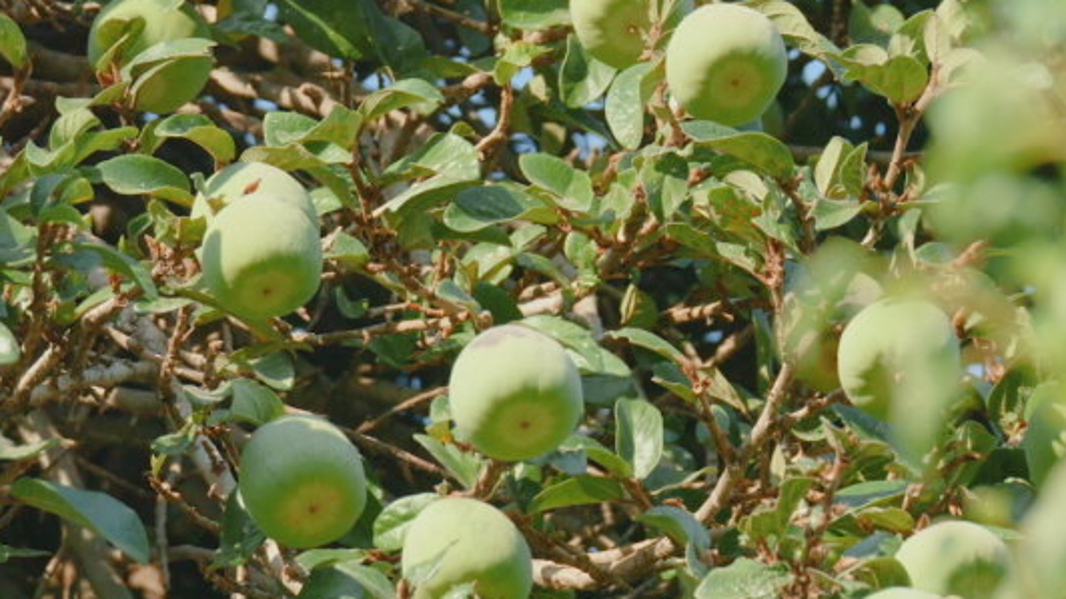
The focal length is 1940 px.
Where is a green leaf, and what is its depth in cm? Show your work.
Location: (87, 513)
Opposite edges: (17, 481), (147, 541)
Size in the image = sqrt((147 - 17)^2 + (541 - 481)^2) = 143 px
True size ≈ 5.2 cm
Depth = focal length * true size / size in the image = 1940 * 5.2 / 143 = 70.5 cm
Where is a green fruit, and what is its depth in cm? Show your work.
Location: (515, 393)
Opposite edges: (477, 337), (554, 449)
Size in the image = sqrt((554 - 477)^2 + (449 - 337)^2) = 136 px
True size ≈ 5.1 cm
Depth = focal length * true size / size in the image = 1940 * 5.1 / 136 = 72.8 cm
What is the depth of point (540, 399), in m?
0.728
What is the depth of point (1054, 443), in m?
0.773
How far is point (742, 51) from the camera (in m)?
0.767
